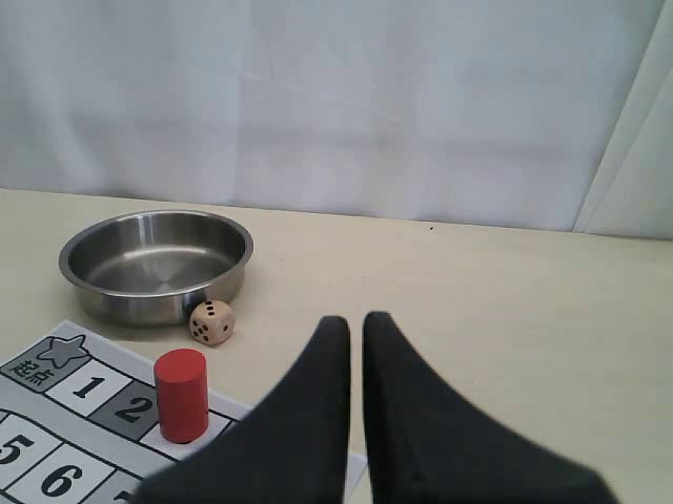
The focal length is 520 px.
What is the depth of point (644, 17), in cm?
58.9
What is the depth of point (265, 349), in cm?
45.2
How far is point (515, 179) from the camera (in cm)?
69.0
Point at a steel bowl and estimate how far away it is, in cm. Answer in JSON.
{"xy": [141, 268], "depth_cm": 55.6}
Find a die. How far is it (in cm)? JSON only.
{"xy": [211, 320], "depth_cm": 44.0}
